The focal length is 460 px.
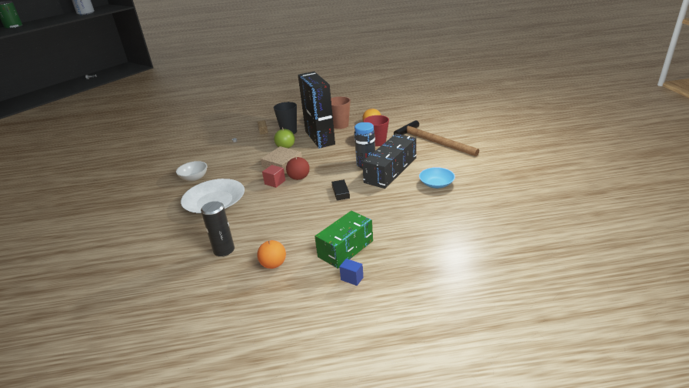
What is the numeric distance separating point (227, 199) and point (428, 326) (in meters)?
0.715

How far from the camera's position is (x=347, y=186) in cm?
130.9

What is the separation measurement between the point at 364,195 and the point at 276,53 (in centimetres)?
161.8

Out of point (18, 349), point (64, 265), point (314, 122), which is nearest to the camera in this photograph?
point (18, 349)

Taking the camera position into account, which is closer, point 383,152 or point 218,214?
point 218,214

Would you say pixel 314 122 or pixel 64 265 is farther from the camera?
pixel 314 122

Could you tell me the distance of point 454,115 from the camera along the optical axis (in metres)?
1.718

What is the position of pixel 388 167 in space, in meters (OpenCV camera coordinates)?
(0.126, -0.076, 1.304)

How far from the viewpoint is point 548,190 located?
1.250 metres

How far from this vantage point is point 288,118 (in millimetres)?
1633

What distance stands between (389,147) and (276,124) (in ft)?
1.894

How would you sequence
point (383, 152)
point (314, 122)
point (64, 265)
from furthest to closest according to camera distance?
point (314, 122) → point (383, 152) → point (64, 265)

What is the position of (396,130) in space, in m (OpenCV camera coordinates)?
(0.180, -0.220, 1.582)

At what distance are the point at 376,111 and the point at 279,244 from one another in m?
0.776

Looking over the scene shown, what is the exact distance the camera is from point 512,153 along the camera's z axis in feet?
4.717

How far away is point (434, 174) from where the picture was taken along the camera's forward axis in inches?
53.03

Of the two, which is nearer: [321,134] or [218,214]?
[218,214]

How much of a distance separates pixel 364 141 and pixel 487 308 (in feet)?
2.089

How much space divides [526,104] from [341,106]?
2.357 ft

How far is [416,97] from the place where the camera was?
1896mm

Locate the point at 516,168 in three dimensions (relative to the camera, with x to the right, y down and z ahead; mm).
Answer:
(512, -74, 1358)

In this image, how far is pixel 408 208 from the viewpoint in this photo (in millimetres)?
1230

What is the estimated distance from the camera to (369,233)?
1.099m
